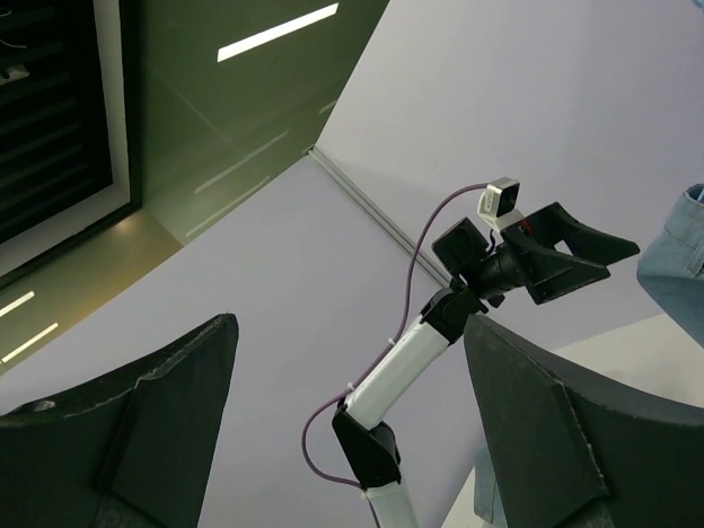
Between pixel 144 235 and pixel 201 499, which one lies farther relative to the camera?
pixel 144 235

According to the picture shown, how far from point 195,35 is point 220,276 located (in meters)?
1.04

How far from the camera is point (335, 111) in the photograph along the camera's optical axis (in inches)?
47.87

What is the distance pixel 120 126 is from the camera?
2.04m

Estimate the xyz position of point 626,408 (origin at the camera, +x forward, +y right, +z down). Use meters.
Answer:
(0.070, 0.044, 0.023)

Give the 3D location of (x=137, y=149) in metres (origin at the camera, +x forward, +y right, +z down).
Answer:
(2.244, -1.094, -0.582)

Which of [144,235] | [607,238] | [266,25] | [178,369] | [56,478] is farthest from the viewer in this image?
[144,235]

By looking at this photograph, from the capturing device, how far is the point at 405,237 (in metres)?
1.35

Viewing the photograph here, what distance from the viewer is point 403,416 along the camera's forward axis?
114.4cm

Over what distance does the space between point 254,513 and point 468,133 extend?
3.162ft

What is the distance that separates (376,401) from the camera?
2.086ft

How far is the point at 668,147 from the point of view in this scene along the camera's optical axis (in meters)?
0.79

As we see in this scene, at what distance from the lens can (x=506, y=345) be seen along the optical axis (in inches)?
4.43

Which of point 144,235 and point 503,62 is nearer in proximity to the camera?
point 503,62

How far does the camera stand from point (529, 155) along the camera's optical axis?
963mm

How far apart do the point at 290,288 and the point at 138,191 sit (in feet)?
5.97

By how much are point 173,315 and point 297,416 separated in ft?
1.24

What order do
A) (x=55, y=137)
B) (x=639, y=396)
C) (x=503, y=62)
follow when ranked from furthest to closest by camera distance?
(x=55, y=137) > (x=503, y=62) > (x=639, y=396)

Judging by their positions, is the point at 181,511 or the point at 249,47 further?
the point at 249,47

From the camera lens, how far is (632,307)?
103.4cm

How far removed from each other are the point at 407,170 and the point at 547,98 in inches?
16.11

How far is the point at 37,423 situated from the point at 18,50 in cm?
208.9

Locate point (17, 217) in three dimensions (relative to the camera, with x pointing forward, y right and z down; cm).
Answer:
(216.8, -165.0, -23.1)
